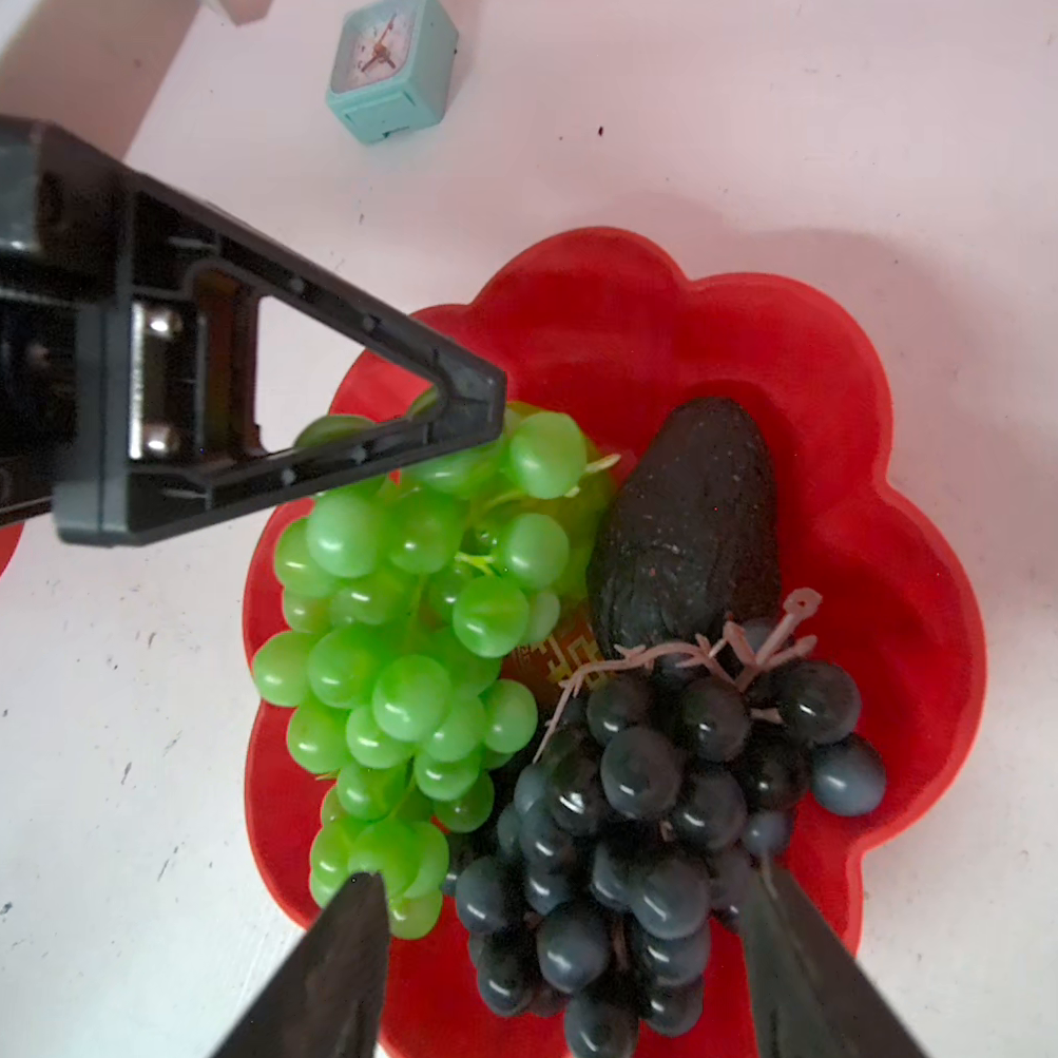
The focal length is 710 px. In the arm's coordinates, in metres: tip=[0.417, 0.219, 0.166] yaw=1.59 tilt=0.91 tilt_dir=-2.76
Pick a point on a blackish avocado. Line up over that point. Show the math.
Blackish avocado: at (685, 561)
Spot straight below the gripper: (729, 859)
Offset right in the picture ~ -0.011 m
Offset up in the picture ~ 0.073 m
Picture right, in the arm's axes = (cos(yaw), sin(yaw)) = (cos(1.59), sin(1.59)) = (-0.019, 1.000)
Picture up, in the arm's axes = (-sin(yaw), cos(yaw)) = (-1.000, -0.019)
Move = offset right * picture right + offset up * picture up = -0.011 * (-0.019, 1.000) + 0.073 * (-1.000, -0.019) = (-0.073, -0.012) m
New position = tip + move = (0.417, 0.219) + (-0.073, -0.012) = (0.344, 0.207) m
Length of the move = sqrt((-0.073)**2 + (-0.012)**2) = 0.074 m
Lined up before the move (within 0.02 m)? 0.074 >= 0.02, so no
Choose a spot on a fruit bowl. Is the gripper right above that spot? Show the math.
Fruit bowl: at (608, 337)
Spot straight below the gripper: (729, 859)
Offset right in the picture ~ -0.043 m
Offset up in the picture ~ 0.167 m
Picture right, in the arm's axes = (cos(yaw), sin(yaw)) = (cos(1.59), sin(1.59)) = (-0.019, 1.000)
Picture up, in the arm's axes = (-sin(yaw), cos(yaw)) = (-1.000, -0.019)
Move = offset right * picture right + offset up * picture up = -0.043 * (-0.019, 1.000) + 0.167 * (-1.000, -0.019) = (-0.166, -0.046) m
New position = tip + move = (0.417, 0.219) + (-0.166, -0.046) = (0.251, 0.173) m
Length of the move = sqrt((-0.166)**2 + (-0.046)**2) = 0.172 m
Lined up (within 0.02 m)? 0.172 >= 0.02, so no
